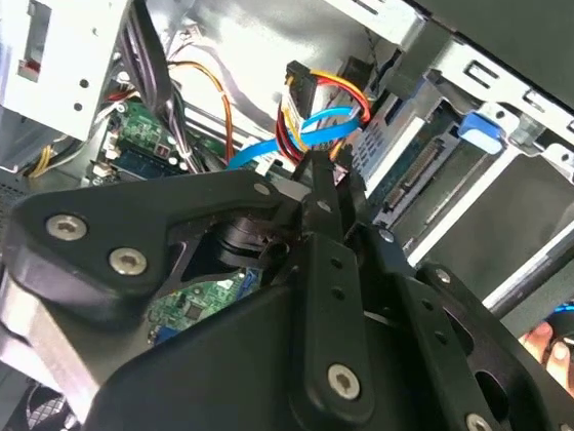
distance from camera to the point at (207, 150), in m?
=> 0.266 metres, roughly.
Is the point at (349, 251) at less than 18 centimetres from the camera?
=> Yes.
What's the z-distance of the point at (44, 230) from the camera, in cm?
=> 6.7 centimetres, roughly.
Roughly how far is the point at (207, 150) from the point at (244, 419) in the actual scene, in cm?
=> approx 22.3 centimetres
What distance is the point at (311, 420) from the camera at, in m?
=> It's roughly 0.059 metres from the lens.
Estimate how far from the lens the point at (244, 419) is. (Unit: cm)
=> I'd say 5.9 centimetres.
